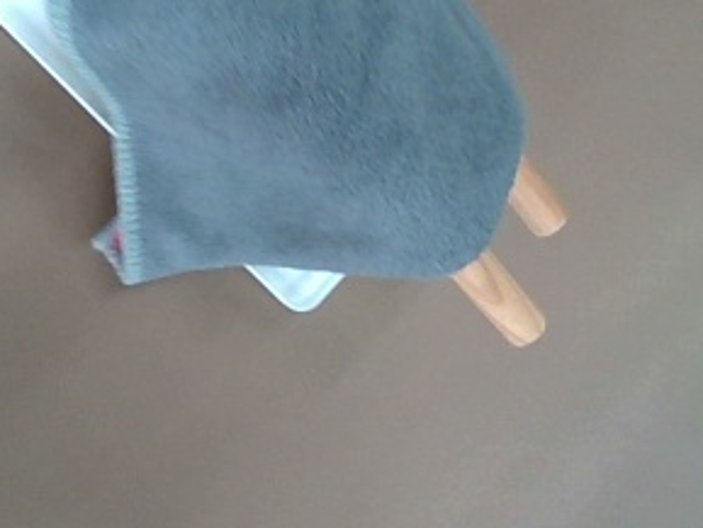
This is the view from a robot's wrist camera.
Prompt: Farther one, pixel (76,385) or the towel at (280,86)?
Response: Pixel (76,385).

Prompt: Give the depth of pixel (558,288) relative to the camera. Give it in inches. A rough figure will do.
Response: 19 in.

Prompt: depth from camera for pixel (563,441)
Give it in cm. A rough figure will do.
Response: 50 cm.

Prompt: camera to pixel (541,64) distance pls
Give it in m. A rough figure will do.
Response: 0.44 m.

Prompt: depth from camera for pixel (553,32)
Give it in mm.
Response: 435 mm.

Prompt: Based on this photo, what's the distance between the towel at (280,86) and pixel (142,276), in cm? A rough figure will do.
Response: 10 cm.

